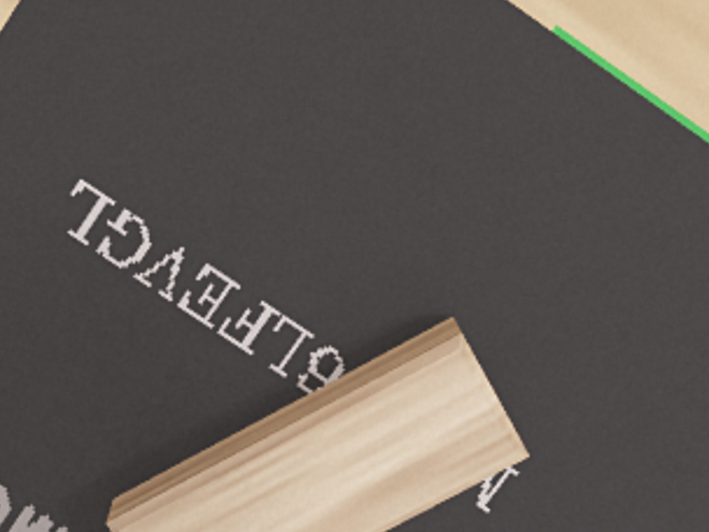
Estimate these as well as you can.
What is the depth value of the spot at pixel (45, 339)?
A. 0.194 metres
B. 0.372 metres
A. 0.194 metres
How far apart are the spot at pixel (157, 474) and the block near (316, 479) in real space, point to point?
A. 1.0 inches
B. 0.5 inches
A. 1.0 inches
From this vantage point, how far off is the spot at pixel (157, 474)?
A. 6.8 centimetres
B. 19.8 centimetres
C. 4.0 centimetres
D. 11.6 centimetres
B. 19.8 centimetres
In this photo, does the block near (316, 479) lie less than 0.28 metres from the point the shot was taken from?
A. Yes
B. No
A. Yes
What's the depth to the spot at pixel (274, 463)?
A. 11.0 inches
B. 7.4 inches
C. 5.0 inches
B. 7.4 inches
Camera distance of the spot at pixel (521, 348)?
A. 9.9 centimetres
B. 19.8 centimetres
B. 19.8 centimetres
